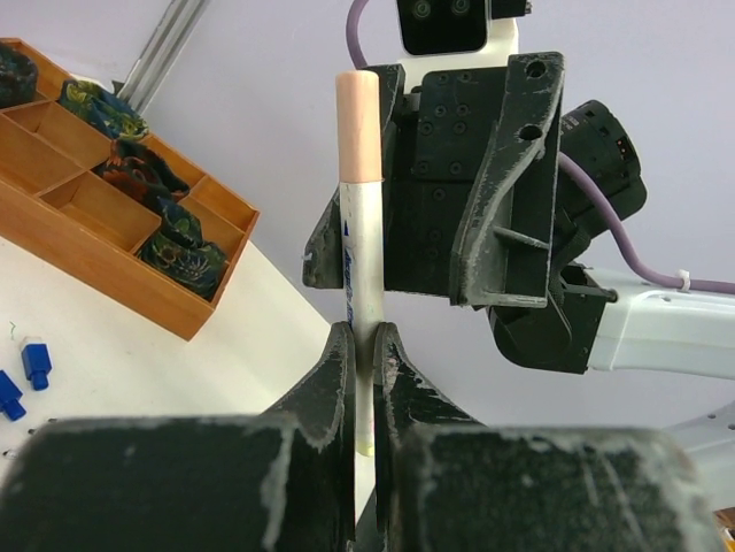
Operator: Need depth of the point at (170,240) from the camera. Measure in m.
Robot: 0.42 m
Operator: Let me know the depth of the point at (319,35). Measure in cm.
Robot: 66 cm
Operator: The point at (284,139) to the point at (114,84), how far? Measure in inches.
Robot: 12 in
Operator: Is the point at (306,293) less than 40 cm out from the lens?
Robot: No
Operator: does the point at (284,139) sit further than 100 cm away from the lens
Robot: No
